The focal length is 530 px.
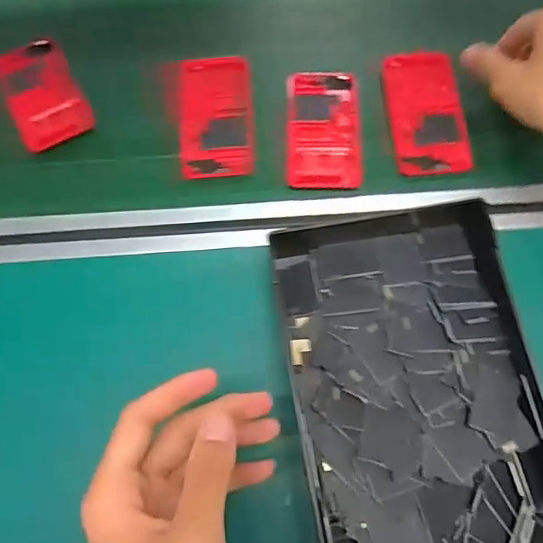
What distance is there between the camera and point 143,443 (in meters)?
0.276

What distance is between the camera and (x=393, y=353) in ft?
1.200

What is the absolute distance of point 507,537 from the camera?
336 mm

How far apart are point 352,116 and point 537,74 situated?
0.148m

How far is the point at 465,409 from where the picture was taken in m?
0.349

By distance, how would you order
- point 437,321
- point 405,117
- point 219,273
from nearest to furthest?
point 437,321 → point 405,117 → point 219,273

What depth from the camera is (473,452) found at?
1.123 feet

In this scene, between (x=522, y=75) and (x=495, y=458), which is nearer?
(x=495, y=458)

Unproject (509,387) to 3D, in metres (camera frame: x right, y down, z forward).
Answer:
(0.160, 0.078, 0.355)

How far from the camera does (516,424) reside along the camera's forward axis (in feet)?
1.144

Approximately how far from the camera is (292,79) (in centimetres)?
47.4

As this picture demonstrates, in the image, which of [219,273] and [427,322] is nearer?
[427,322]

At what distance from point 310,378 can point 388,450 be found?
0.068m

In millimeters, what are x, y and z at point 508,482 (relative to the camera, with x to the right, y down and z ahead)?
(152, 135, 341)

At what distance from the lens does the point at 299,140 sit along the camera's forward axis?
455mm

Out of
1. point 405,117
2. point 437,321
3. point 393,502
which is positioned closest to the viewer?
point 393,502

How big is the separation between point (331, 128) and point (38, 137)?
0.257m

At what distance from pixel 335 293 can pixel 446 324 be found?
8.1 centimetres

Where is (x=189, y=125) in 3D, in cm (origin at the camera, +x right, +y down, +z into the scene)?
(-7.3, -13.1, 46.8)

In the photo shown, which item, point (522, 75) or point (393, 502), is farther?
point (522, 75)

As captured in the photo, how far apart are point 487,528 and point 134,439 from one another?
0.229m

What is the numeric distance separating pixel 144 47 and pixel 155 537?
2.267 ft

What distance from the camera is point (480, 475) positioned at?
0.340 meters
